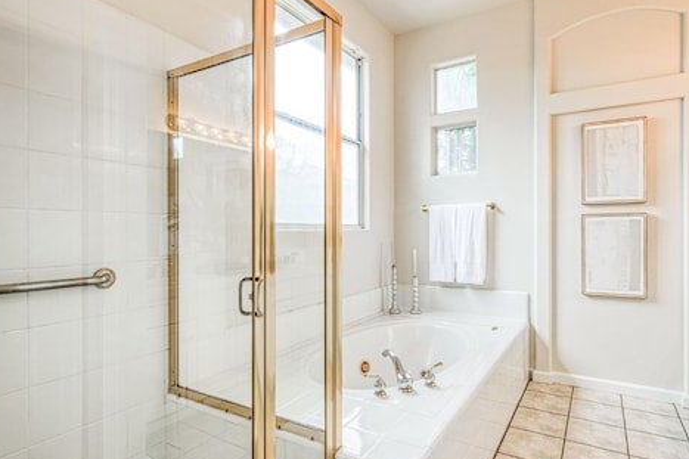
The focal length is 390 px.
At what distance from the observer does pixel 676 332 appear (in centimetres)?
232

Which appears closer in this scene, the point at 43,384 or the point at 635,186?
the point at 43,384

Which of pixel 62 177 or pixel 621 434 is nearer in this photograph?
pixel 62 177

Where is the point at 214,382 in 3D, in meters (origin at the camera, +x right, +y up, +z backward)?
(-0.48, -0.58, -1.61)

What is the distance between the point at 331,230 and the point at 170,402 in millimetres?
927

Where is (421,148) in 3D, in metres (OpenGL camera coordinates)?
(0.66, 0.69, -3.22)

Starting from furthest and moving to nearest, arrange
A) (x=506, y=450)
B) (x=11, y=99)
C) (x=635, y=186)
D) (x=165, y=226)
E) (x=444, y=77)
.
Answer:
(x=444, y=77)
(x=635, y=186)
(x=506, y=450)
(x=165, y=226)
(x=11, y=99)

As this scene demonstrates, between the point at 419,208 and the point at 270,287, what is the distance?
2136 millimetres

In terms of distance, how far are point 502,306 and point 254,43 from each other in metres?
2.49

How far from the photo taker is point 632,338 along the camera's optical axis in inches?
96.3

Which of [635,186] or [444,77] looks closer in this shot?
[635,186]

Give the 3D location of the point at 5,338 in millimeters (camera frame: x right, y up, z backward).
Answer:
(-996, -317, -1308)

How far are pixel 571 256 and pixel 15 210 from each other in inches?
115

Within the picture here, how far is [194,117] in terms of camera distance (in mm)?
1709

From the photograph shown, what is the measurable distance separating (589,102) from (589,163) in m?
0.42

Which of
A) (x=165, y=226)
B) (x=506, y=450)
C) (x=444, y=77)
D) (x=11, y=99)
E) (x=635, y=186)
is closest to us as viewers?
(x=11, y=99)

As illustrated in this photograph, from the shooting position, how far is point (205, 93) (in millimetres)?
1678

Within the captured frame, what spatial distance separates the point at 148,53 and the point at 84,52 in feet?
0.71

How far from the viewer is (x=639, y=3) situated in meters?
2.30

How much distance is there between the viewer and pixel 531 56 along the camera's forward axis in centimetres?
270

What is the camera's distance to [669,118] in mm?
2255

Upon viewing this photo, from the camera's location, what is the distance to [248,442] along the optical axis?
1377 millimetres

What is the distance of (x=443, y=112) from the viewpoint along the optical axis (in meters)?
3.16
